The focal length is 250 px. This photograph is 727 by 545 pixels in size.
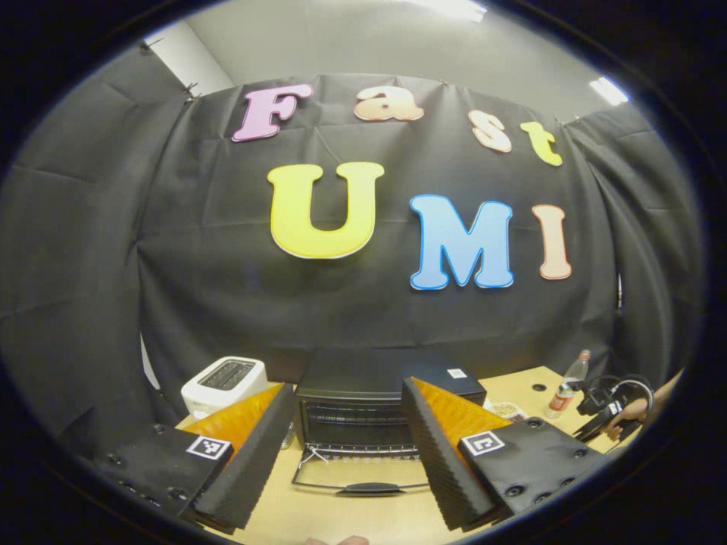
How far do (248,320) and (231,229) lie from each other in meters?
0.31

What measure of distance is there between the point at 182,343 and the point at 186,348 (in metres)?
0.03

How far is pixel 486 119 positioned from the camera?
688 millimetres

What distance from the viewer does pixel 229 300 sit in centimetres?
63.3

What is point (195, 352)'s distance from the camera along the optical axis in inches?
24.84

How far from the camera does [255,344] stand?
2.098ft

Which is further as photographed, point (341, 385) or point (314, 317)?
point (314, 317)

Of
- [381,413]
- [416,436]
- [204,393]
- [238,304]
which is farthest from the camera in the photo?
[238,304]

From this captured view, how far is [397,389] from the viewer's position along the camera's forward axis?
1.212 feet

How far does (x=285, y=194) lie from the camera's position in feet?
2.13

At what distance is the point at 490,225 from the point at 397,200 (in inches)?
12.15

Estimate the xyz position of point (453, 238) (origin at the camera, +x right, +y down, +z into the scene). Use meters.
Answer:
(0.265, -0.112, 0.671)

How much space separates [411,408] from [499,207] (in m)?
0.78

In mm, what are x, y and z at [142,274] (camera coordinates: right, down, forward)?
(-740, 3, 563)

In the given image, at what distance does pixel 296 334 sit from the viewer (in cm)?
64.8

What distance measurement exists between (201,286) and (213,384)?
387 millimetres

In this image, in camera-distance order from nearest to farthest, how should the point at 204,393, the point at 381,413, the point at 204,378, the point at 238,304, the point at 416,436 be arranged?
the point at 416,436 < the point at 204,393 < the point at 204,378 < the point at 381,413 < the point at 238,304

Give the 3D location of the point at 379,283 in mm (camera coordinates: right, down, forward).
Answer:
(43, 34, 663)

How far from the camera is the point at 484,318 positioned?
678 millimetres

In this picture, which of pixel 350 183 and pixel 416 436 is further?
pixel 350 183

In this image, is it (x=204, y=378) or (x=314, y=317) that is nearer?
(x=204, y=378)

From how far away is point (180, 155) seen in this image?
2.028ft

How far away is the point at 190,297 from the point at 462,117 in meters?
1.20
